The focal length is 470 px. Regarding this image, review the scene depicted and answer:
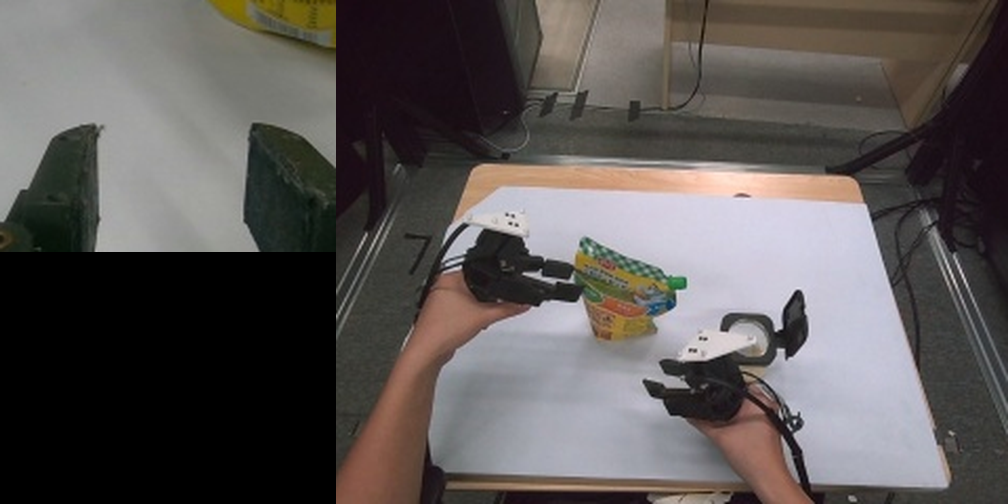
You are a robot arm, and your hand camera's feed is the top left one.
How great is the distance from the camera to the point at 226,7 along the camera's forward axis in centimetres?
19.1

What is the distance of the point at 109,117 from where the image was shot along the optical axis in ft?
0.593

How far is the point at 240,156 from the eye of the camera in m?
0.163

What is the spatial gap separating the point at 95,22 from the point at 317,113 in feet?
0.339

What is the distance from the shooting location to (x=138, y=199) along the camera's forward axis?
16.0cm

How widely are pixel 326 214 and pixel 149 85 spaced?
123 millimetres

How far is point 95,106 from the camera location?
18.4 centimetres

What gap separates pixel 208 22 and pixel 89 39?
0.051 metres

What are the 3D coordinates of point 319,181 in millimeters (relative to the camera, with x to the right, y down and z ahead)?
(24, 9, 77)

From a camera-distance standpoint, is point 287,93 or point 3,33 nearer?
point 287,93

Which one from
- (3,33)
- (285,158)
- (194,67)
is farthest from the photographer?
(3,33)

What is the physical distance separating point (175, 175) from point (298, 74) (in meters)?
0.061

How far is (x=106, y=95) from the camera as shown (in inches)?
7.34

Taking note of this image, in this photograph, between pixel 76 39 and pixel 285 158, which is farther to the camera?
pixel 76 39

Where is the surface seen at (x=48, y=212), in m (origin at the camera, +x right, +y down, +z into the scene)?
(-0.018, 0.013, 0.071)

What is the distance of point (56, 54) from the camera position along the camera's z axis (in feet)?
0.664

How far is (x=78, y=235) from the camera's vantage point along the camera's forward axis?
0.074 m

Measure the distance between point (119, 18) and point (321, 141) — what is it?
0.102 m

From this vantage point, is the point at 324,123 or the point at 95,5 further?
the point at 95,5

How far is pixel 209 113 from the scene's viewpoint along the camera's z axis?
0.175 m

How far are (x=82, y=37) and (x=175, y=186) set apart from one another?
0.085 metres

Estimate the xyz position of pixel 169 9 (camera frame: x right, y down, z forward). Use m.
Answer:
(0.000, -0.051, 0.207)

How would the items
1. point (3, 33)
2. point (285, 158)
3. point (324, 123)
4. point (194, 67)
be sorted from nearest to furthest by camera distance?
point (285, 158), point (324, 123), point (194, 67), point (3, 33)
